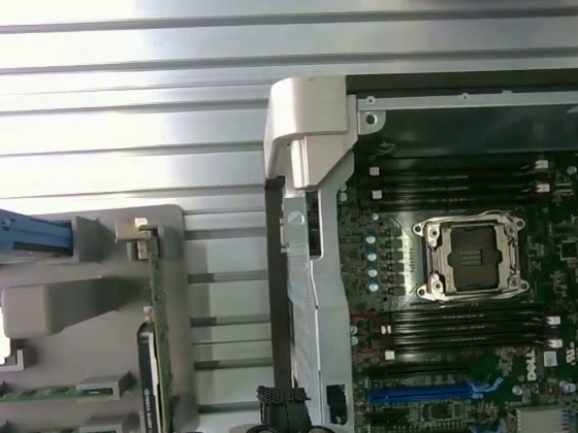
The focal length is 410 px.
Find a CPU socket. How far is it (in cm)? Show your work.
Position in the image: (473, 260)
Edge pixels: (426, 259), (518, 253)
Apparent size = sqrt((518 - 426)**2 + (259 - 253)**2) = 92 px
Real size ~ 8.3 cm
Depth = focal length * real size / apparent size = 410 * 8.3 / 92 = 37.0 cm
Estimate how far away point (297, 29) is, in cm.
37.8
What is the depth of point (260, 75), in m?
0.378
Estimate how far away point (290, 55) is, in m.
0.378
